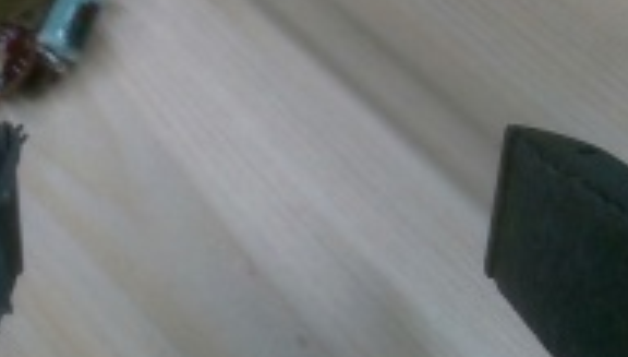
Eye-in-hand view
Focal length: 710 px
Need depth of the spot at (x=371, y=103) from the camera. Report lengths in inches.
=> Roughly 5.9 inches.
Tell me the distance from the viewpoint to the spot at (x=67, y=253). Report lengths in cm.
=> 12.9 centimeters.
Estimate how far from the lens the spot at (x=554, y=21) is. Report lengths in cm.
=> About 16.2 centimeters from the camera.
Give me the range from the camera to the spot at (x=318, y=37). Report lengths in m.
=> About 0.154 meters from the camera.
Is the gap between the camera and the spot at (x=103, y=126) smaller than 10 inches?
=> yes
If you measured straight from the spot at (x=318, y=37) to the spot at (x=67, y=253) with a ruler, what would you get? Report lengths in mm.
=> Around 69 millimeters, point to point.
